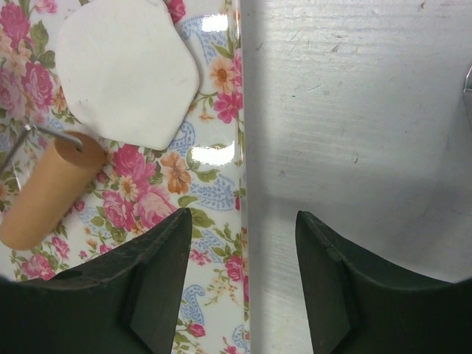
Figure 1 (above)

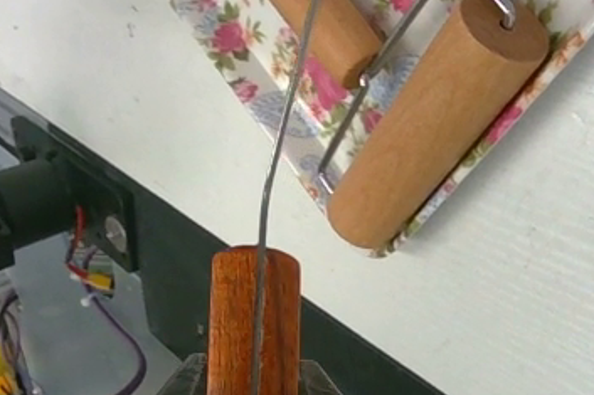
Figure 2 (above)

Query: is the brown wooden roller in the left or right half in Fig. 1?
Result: Left.
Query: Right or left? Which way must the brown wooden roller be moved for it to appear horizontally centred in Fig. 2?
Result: Left.
